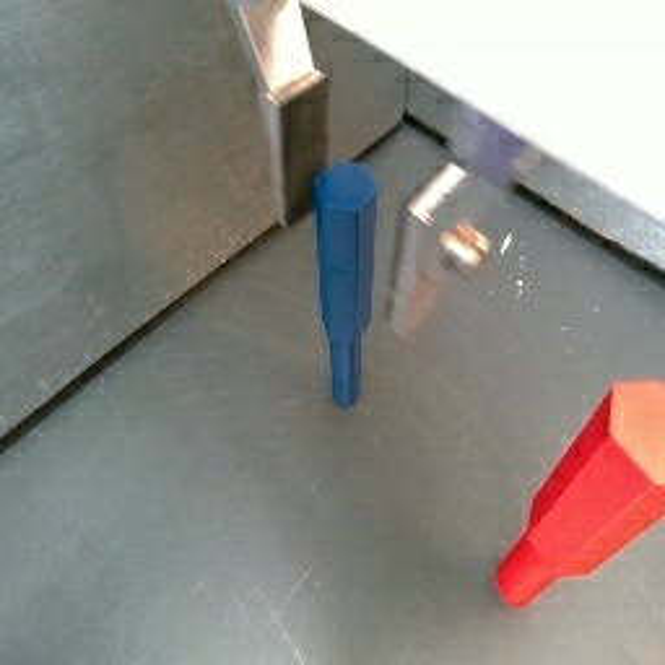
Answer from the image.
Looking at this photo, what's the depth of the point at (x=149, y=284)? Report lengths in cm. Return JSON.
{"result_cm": 23.8}
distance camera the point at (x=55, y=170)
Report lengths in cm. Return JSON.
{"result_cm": 21.4}
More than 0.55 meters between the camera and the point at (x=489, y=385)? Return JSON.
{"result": false}
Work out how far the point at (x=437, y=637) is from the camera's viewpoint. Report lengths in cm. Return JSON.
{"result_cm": 16.4}
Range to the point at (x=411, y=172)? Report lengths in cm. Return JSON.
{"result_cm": 31.4}
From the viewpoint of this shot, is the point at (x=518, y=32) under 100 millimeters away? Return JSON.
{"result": true}
